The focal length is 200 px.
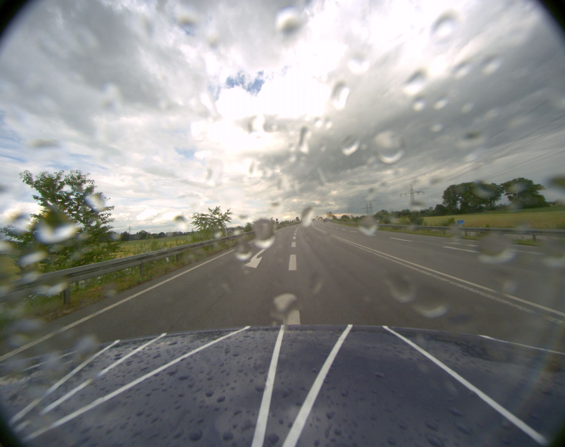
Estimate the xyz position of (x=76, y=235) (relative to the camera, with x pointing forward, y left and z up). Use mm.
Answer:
(10131, 10582, -514)

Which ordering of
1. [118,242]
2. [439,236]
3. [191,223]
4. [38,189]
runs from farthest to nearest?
1. [191,223]
2. [439,236]
3. [118,242]
4. [38,189]

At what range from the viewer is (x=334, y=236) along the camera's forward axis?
20.6 metres

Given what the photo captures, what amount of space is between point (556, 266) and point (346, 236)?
14.1 metres

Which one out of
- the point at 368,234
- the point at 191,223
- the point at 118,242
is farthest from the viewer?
the point at 191,223

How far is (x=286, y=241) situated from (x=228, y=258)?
822 cm

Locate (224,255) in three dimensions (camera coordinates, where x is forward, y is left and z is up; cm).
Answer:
(1036, 307, -158)

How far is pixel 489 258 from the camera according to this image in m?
7.65

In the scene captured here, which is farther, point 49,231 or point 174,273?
point 49,231

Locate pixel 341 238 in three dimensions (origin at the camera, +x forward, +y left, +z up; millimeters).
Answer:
(17334, -5062, -1155)

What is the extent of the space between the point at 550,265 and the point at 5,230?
2138 centimetres

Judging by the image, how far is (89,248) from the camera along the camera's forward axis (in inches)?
377

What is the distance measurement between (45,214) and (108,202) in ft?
10.3

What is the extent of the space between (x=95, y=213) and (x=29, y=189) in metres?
2.49

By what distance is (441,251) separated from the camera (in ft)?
30.8

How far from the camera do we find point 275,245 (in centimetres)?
1451

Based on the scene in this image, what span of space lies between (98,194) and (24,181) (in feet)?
9.22

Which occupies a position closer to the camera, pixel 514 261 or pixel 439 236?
pixel 514 261

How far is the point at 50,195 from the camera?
938 cm

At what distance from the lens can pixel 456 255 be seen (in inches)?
329

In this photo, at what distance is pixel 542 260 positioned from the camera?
7095mm

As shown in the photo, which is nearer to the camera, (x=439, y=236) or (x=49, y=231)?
(x=49, y=231)

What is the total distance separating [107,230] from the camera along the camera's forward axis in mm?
10387
